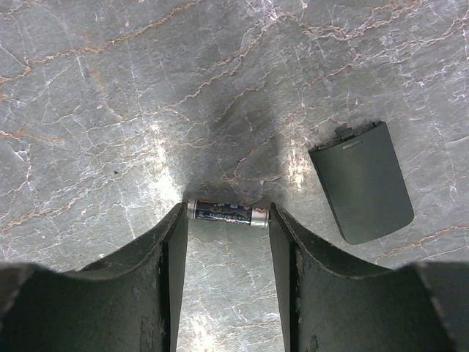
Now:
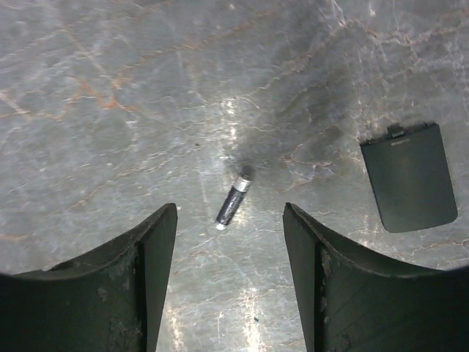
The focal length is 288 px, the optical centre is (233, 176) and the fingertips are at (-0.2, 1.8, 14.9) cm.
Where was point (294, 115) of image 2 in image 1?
[233, 125]
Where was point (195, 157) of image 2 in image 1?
[115, 188]
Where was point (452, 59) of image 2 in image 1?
[388, 54]
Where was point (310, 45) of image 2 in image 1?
[241, 43]
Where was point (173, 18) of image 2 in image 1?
[64, 13]
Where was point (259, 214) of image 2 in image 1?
[205, 247]
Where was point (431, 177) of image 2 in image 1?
[386, 179]
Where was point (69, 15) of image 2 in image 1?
out of view
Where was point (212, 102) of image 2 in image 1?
[130, 117]
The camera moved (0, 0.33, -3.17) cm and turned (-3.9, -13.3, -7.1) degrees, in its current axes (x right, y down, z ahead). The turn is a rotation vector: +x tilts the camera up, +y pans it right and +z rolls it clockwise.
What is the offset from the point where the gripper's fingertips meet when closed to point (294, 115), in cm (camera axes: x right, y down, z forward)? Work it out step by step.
Same point in image 1: (233, 125)
Lens distortion: small
With the camera's turn undone = (233, 125) rotated by (3.9, 13.3, 7.1) degrees = (309, 107)
Disparity in x = 309 − 294 = 15 px
Pixels from centre = 309 − 233 = 76 px
Depth = (focal length × move right − pixels from centre × move ahead) / disparity = (288 × 0 − 76 × (-3.17)) / 15 = (0 − (-240.92)) / 15 = 240.92 / 15 = 16.1 cm
Right of the camera = (x − centre x) × depth / focal length = (294 − 233) × 16.1 / 288 = 3.4 cm
Down from the camera = (y − centre y) × depth / focal length = (115 − 176) × 16.1 / 288 = -3.4 cm
Offset = (right, down, depth) − fingertips = (3.4, -3.4, 16.1) − (-0.2, 1.8, 14.9) = (3.6, -5.2, 1.2) cm
Between the fingers? no
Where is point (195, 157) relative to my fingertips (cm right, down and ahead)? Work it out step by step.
Same point in image 1: (115, 188)
Lens distortion: small
With the camera's turn undone = (115, 188) rotated by (3.9, 13.3, 7.1) degrees = (188, 158)
Disparity in x = 188 − 195 = -7 px, too small to triangulate
Depth by eye ≈ 19.4 cm
Right of the camera = (x − centre x) × depth / focal length = (195 − 233) × 19.4 / 288 = -2.6 cm
Down from the camera = (y − centre y) × depth / focal length = (157 − 176) × 19.4 / 288 = -1.3 cm
Offset = (right, down, depth) − fingertips = (-2.6, -1.3, 19.4) − (-0.2, 1.8, 14.9) = (-2.4, -3.1, 4.5) cm
Between the fingers? no
